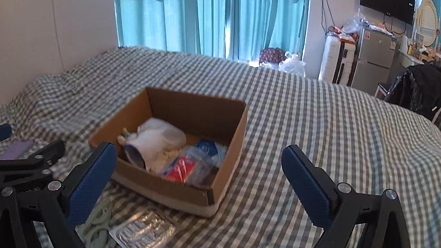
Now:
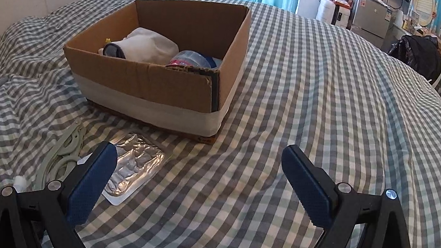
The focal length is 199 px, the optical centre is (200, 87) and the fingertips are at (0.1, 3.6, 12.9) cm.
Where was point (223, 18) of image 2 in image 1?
[224, 111]
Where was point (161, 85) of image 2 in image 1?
[171, 189]
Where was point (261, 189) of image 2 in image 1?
out of view
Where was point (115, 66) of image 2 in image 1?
[136, 172]
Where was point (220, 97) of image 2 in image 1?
[215, 198]
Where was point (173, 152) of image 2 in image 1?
[182, 225]
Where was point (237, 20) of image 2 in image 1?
[236, 115]
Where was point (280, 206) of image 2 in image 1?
out of view
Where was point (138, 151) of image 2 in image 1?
[155, 224]
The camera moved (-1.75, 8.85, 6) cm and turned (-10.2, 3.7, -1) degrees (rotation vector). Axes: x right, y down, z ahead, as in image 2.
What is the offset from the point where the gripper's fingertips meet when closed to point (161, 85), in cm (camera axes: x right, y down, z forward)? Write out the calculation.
Match in image 1: (171, 189)
Lens distortion: too large to triangulate
Depth ≈ 18.1 cm
Right of the camera = (x − centre x) × depth / focal length = (161 − 200) × 18.1 / 199 = -3.5 cm
Down from the camera = (y − centre y) × depth / focal length = (85 − 87) × 18.1 / 199 = -0.2 cm
Offset = (right, down, depth) − fingertips = (-3.5, -0.2, 18.1) − (0.1, 3.6, 12.9) = (-3.6, -3.8, 5.2) cm
Would the fingertips close on that exact spot? no
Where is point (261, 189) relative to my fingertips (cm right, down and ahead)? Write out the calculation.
Match in image 1: out of view, so can't triangulate
Depth ≈ 17.4 cm
Right of the camera ≈ 6.1 cm
Down from the camera ≈ 10.3 cm
Offset = (right, down, depth) − fingertips = (6.1, 10.3, 17.4) − (0.1, 3.6, 12.9) = (6.0, 6.7, 4.5) cm
Would the fingertips close on that exact spot? no
